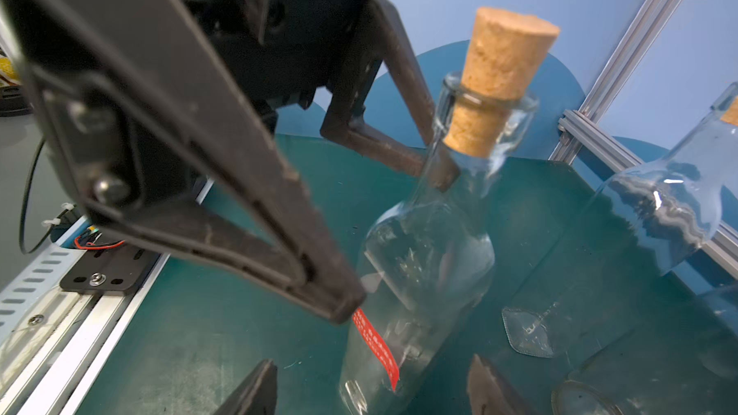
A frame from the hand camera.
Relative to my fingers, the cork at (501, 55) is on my right.
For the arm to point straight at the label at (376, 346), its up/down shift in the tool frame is 4.2 cm down.
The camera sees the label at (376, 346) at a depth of 15.7 cm.
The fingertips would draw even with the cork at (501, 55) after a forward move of 3.1 cm.
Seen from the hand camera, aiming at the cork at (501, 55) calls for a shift up.
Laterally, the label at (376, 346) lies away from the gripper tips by 0.4 cm to the right.
